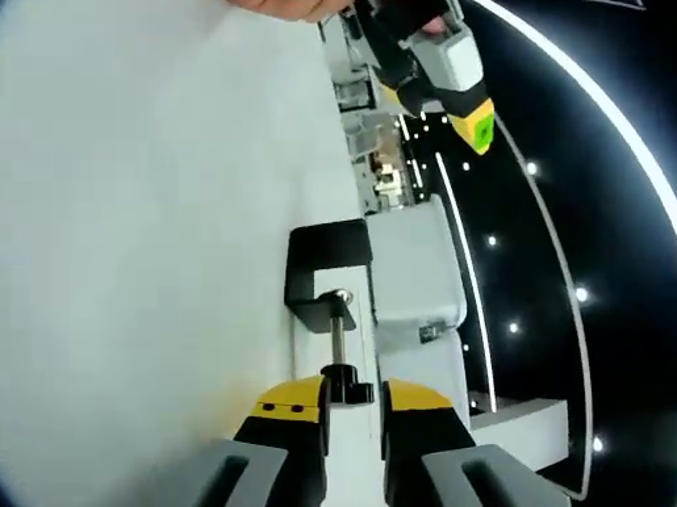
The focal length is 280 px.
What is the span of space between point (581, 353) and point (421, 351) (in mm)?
2440

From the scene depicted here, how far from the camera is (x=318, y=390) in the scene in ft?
0.31

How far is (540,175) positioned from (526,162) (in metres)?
0.28

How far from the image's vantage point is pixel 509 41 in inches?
87.14

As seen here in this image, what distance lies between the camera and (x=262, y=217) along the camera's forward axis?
0.464 ft

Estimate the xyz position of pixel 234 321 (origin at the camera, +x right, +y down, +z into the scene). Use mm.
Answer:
(-41, 27, 102)

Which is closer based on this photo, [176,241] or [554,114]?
[176,241]

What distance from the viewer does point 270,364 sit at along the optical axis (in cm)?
12.4

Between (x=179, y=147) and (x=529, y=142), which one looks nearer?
(x=179, y=147)

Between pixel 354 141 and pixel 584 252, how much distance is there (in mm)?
2874

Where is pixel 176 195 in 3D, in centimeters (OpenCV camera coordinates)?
(-5.1, -1.8, 7.5)

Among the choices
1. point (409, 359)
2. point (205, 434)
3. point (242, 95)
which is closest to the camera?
point (205, 434)

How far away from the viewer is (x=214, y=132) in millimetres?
98

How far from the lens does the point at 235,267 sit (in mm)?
110

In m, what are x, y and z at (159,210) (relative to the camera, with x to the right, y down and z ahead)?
(-0.052, -0.012, 0.067)

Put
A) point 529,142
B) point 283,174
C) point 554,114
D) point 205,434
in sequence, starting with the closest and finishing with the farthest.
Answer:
point 205,434 → point 283,174 → point 554,114 → point 529,142

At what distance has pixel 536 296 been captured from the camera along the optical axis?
284.5cm

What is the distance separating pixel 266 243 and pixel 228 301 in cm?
4.9

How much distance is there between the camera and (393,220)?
0.90m

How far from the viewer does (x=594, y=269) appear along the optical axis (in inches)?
70.43

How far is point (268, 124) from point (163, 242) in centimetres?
12.1

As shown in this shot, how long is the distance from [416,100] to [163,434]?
25.0 cm

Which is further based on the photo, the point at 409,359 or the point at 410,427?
the point at 409,359
